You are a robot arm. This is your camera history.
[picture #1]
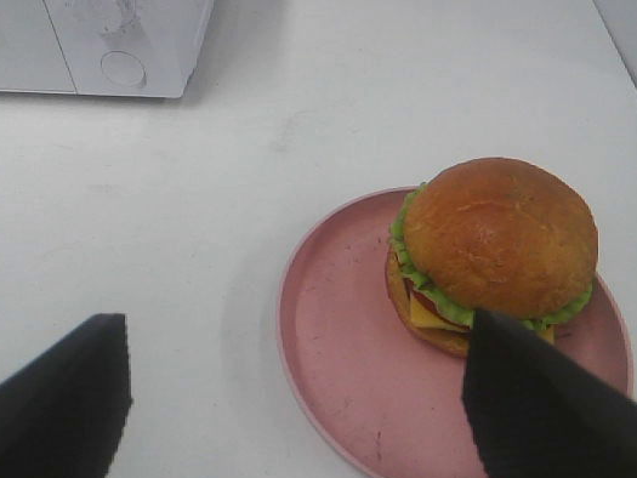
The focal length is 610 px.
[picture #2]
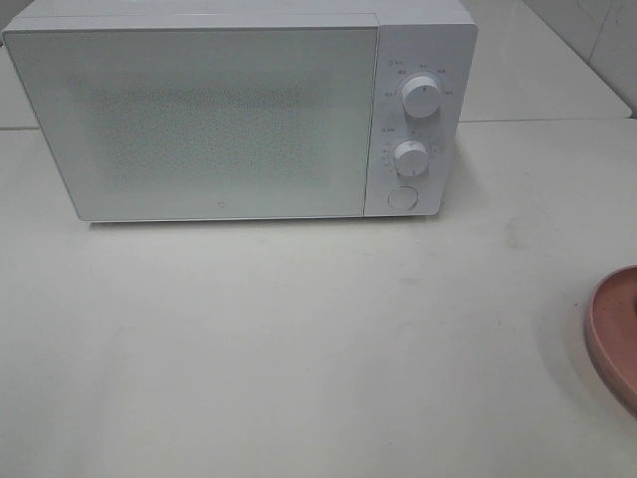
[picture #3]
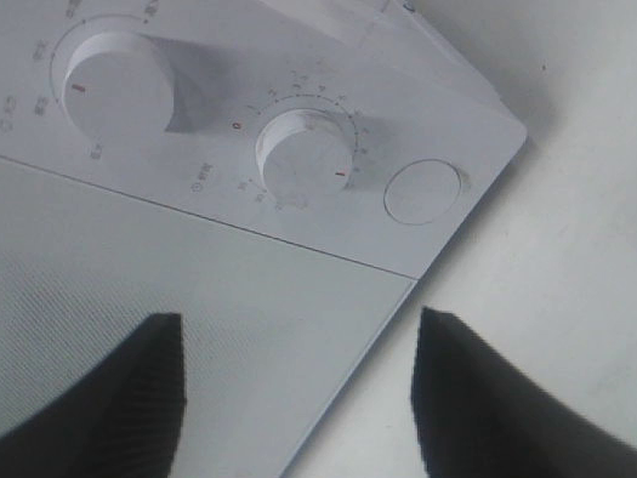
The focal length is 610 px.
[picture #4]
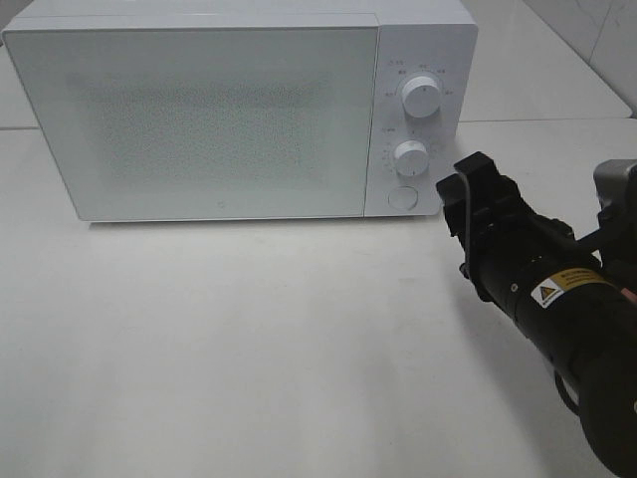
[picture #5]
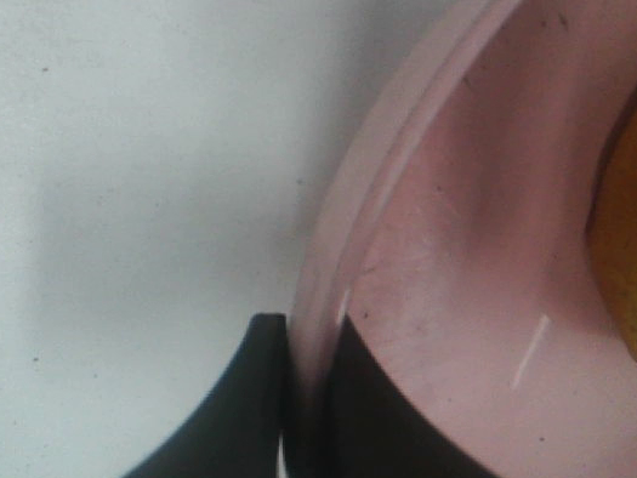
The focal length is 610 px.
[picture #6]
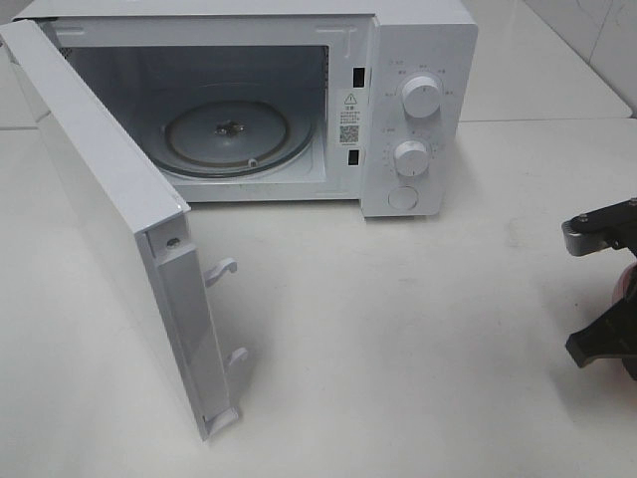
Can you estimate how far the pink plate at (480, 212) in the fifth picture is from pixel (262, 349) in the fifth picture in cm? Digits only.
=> 5.2
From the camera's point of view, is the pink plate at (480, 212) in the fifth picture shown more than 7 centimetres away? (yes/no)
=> Yes
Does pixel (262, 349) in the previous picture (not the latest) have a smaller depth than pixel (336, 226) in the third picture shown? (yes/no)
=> Yes
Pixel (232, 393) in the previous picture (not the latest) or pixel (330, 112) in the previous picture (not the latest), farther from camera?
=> pixel (330, 112) in the previous picture (not the latest)
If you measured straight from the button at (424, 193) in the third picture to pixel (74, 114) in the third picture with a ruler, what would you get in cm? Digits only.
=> 15.0
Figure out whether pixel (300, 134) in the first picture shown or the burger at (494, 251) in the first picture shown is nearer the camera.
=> burger at (494, 251) in the first picture shown
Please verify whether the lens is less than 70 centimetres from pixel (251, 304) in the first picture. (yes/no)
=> Yes
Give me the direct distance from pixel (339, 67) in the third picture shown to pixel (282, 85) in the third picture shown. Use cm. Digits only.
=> 2.3
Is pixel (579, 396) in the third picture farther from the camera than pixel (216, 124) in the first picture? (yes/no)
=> No
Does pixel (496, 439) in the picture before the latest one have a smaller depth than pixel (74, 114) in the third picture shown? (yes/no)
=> Yes
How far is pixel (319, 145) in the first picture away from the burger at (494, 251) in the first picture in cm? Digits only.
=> 21.8
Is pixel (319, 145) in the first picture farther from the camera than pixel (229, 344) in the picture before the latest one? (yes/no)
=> Yes
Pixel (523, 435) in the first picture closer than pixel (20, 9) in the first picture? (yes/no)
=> Yes
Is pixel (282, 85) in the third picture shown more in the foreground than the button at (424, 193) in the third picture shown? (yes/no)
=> Yes
